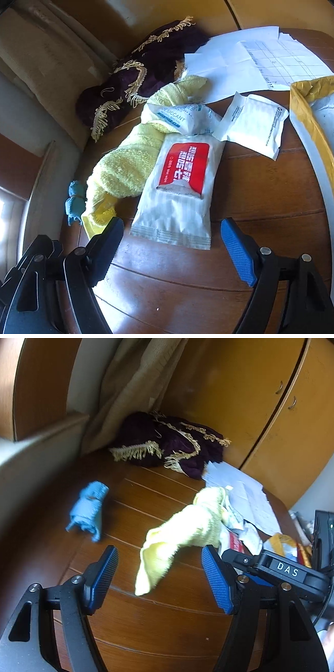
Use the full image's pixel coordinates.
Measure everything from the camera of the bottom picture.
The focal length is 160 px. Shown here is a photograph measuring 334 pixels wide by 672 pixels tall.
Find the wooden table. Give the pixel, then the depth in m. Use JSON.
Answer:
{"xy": [142, 628], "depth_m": 0.127}

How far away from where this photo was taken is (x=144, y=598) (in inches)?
6.04

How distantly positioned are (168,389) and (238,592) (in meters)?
0.592

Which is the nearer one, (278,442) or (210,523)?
(210,523)

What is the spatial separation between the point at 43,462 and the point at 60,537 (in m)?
0.115

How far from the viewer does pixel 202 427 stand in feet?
1.539

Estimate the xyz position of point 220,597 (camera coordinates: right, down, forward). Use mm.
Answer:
(29, 50, 72)

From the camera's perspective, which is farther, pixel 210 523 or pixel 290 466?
pixel 290 466

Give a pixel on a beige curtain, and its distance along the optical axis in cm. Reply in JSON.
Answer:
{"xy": [132, 387], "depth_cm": 22.0}

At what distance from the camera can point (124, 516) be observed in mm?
226

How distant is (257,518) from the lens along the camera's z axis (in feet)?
1.257

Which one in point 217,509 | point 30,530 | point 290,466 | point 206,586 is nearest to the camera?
point 30,530

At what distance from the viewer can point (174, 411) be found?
50.3cm

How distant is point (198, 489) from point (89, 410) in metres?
0.296

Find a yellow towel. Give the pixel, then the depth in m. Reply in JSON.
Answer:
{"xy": [186, 528], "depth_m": 0.177}

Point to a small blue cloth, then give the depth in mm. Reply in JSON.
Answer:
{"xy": [89, 510], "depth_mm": 168}

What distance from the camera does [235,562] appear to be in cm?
15.3

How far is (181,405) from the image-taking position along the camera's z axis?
0.483 m

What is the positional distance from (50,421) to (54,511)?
13.0cm

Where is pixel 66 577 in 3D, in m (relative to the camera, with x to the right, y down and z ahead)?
(-0.108, 0.078, 0.133)

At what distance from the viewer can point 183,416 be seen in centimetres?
50.8
